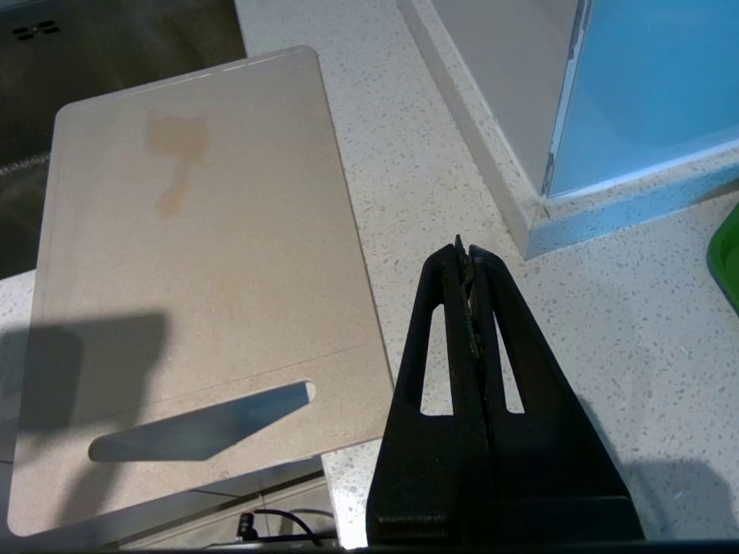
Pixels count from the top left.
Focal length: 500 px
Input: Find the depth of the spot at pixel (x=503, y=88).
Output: 31 cm
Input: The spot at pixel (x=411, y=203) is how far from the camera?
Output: 39 cm
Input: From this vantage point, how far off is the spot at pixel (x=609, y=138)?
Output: 27 cm
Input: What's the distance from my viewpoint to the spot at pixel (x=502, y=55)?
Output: 30 cm
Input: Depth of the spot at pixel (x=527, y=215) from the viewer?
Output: 32 cm
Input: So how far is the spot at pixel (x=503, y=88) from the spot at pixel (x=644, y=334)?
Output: 18 cm
